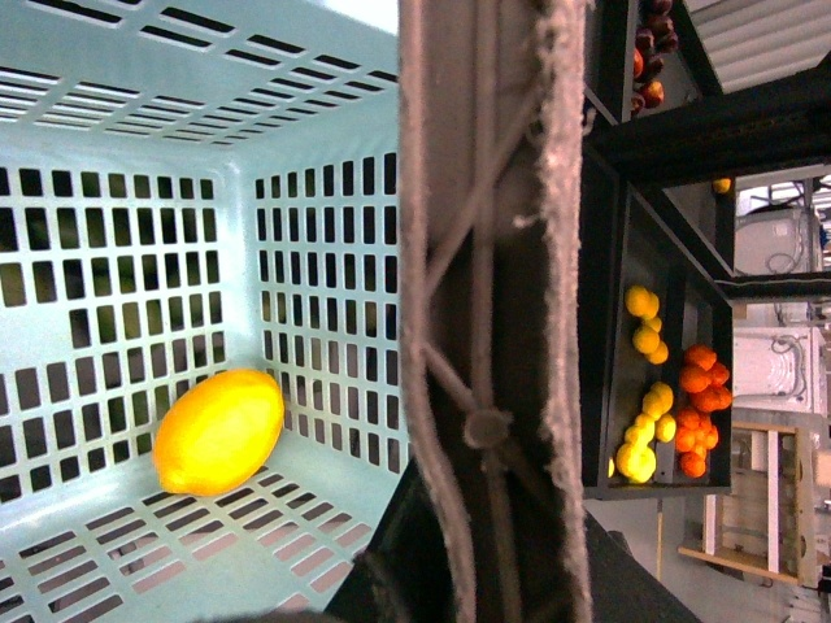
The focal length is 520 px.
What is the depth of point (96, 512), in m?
0.290
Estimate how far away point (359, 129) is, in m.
0.263
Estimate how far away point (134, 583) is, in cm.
23.9
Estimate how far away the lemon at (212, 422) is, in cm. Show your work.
Physical size ≈ 6.5 cm
Endpoints: (194, 385), (243, 482)
Size in the image = sqrt((243 - 194)^2 + (482 - 385)^2) = 109 px
Depth = focal length * physical size / size in the image = 520 * 6.5 / 109 = 31.0 cm
